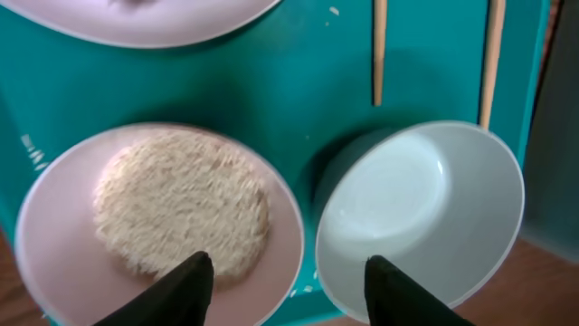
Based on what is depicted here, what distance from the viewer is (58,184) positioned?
12.1cm

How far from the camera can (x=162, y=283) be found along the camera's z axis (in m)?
0.070

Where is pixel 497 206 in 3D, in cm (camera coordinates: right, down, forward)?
(12.1, 2.5, 17.0)

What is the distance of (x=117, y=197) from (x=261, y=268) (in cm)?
8.7

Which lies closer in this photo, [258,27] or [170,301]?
[170,301]

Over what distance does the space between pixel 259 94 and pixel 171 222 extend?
0.086 m

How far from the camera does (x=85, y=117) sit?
0.501ft

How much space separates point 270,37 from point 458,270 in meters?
0.180

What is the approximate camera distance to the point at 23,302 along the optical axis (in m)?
0.180

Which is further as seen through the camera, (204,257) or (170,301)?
(204,257)

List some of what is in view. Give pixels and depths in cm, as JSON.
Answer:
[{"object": "teal serving tray", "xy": [298, 100], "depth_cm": 16.8}, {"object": "small plate", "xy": [41, 213], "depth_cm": 12.2}, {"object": "bowl", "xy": [421, 213], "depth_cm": 20.5}]

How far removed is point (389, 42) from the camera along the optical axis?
0.167 metres

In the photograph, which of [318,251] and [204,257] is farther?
[318,251]

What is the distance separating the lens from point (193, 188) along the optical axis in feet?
0.524

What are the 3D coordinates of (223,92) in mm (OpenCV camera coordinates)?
(-37, -39, 160)

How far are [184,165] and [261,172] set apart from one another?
4.1cm

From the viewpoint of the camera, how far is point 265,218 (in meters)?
0.169

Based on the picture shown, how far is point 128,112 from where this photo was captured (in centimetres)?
15.5
